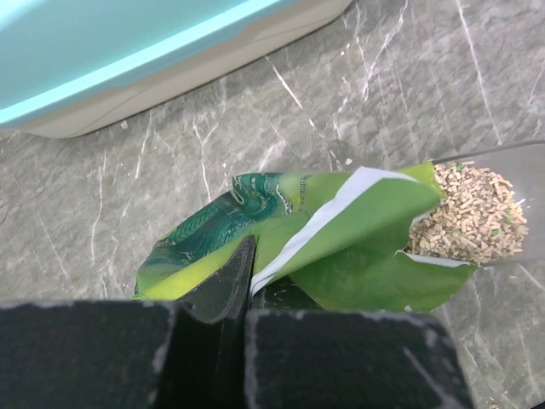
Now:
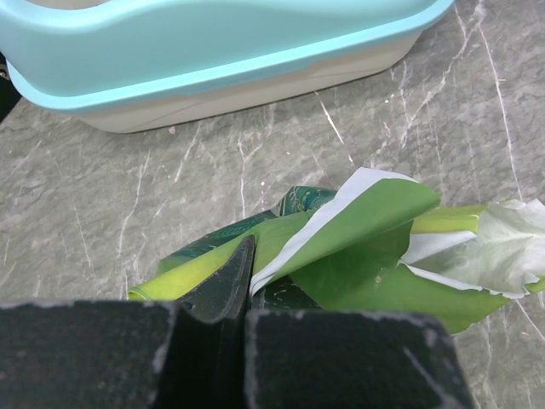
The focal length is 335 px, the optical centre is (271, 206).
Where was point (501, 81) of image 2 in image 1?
[464, 8]
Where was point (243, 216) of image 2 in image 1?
[208, 202]
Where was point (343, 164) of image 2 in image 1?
[305, 130]
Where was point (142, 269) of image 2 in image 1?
[118, 273]
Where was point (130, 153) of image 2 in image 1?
[86, 157]
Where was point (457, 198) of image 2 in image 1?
[429, 146]
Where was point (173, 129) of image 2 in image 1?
[125, 123]
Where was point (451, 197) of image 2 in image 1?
[423, 146]
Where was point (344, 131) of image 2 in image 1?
[301, 94]
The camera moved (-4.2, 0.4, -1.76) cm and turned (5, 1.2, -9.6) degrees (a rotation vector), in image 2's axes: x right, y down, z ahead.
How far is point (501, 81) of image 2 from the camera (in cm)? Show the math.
In image 1: (464, 8)
Lens distortion: small
Without the rotation = (464, 8) rotated by (-5, -1.2, 9.6) degrees = (473, 79)
Parallax in x = 473 - 501 = -28 px
Pixels from centre = 473 - 271 = 202 px
Depth = (focal length * move right - pixels from centre * move ahead) / parallax = (335 * (-4.2) - 202 * (-1.76)) / (-28) = (-1407 - (-355.52)) / (-28) = -1051.48 / (-28) = 37.6 cm
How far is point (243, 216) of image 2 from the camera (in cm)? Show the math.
In image 1: (208, 202)
Lens distortion: small
Without the rotation = (208, 202) rotated by (-5, -1.2, 9.6) degrees = (200, 220)
Parallax in x = 200 - 243 = -43 px
Pixels from centre = 200 - 271 = -71 px
Depth = (focal length * move right - pixels from centre * move ahead) / parallax = (335 * (-4.2) - (-71) * (-1.76)) / (-43) = (-1407 - 124.96) / (-43) = -1531.96 / (-43) = 35.6 cm
